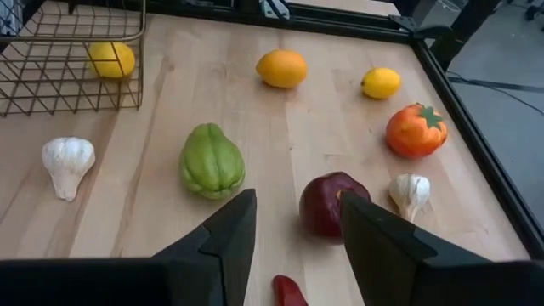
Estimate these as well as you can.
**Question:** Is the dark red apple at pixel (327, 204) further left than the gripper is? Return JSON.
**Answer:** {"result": false}

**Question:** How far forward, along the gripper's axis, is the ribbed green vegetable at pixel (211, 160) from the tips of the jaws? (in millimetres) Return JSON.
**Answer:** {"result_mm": 174}

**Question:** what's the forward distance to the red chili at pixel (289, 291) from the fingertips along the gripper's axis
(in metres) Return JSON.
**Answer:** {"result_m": 0.102}

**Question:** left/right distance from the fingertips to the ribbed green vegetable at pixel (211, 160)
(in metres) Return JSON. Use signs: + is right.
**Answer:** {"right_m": -0.078}

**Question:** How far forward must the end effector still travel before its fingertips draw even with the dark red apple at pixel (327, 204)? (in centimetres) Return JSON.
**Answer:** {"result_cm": 13.2}

